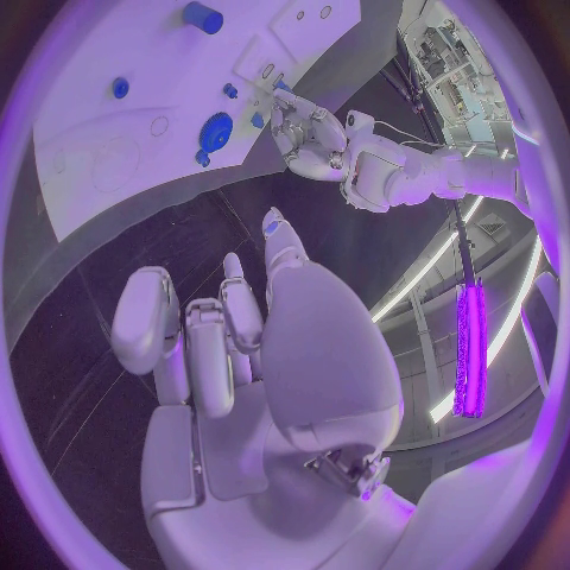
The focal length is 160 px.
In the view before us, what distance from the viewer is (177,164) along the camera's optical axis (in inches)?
7.90

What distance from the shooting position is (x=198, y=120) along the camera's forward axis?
16.5 cm

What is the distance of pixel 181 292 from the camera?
0.704m

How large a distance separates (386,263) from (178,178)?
128.4cm

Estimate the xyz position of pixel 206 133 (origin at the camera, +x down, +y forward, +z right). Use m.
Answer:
(-0.180, 0.183, -0.109)

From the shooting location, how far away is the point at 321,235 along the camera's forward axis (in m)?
1.040

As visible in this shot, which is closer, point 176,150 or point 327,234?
point 176,150

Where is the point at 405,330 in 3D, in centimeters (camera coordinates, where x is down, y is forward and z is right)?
(66.7, 231.7, 227.4)

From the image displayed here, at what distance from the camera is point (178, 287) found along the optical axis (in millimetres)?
699

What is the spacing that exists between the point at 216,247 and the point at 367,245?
39.42 inches

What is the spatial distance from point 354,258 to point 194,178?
3.501 ft

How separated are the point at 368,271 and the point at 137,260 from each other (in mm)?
1429

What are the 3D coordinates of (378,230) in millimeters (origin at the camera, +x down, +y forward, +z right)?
(-301, 975, 693)

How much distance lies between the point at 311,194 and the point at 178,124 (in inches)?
35.87

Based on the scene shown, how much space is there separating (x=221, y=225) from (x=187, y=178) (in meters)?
0.714

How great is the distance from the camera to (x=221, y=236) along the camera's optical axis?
921mm

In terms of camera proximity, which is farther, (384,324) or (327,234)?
(384,324)

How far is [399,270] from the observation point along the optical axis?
1057 mm

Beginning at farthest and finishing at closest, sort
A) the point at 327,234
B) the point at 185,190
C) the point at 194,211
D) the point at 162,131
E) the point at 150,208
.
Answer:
the point at 327,234 → the point at 194,211 → the point at 185,190 → the point at 150,208 → the point at 162,131

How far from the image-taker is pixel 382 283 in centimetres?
111.0

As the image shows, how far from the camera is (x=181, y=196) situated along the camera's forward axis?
27.9 cm

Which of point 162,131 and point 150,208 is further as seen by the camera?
point 150,208

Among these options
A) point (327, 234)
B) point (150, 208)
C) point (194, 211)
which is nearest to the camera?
point (150, 208)
